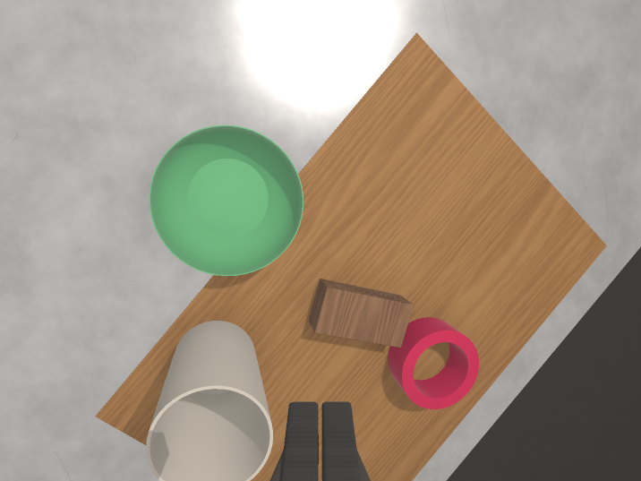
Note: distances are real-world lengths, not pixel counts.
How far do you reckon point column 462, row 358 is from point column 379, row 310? around 0.144 m
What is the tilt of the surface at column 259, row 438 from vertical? around 1°
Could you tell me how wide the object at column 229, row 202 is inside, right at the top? around 0.153 m
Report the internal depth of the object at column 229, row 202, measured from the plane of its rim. around 0.054 m
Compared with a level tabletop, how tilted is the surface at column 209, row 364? around 89°
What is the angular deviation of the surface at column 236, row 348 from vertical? around 2°
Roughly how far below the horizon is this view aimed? around 74°
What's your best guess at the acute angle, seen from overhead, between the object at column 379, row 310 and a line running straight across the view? around 15°
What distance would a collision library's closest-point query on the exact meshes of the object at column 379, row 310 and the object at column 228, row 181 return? around 0.071 m
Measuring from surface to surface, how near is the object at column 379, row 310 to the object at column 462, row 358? around 0.008 m
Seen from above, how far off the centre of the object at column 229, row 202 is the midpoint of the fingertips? around 0.051 m
